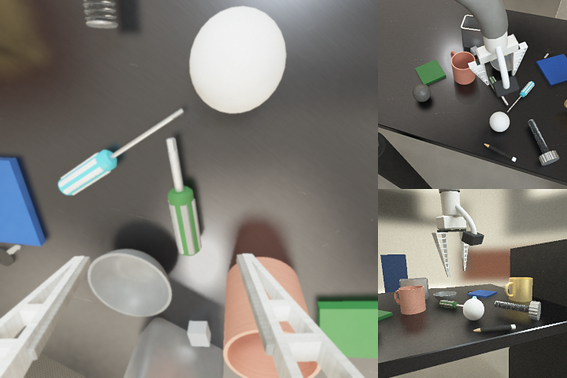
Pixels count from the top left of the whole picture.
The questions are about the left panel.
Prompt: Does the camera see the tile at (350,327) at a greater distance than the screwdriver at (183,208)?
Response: Yes.

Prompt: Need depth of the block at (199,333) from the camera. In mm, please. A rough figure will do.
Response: 292

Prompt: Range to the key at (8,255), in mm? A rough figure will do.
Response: 307

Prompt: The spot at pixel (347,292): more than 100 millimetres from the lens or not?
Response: Yes.

